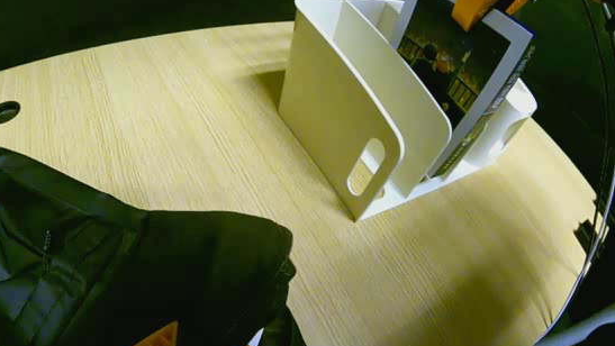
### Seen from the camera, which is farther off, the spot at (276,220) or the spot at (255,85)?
The spot at (255,85).

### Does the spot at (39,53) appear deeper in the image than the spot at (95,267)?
Yes.

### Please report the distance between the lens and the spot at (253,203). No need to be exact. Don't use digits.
Four hundred thirteen millimetres.

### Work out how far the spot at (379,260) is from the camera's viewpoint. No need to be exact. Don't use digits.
Four hundred fourteen millimetres.

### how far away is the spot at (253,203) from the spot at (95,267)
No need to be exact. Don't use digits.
Two hundred one millimetres.

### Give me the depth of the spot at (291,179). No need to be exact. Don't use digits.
Four hundred fifty-five millimetres.

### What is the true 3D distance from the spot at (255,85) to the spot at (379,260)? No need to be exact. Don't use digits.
Three hundred fifty-two millimetres.

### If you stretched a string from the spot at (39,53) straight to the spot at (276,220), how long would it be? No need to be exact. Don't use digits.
Five hundred two millimetres.

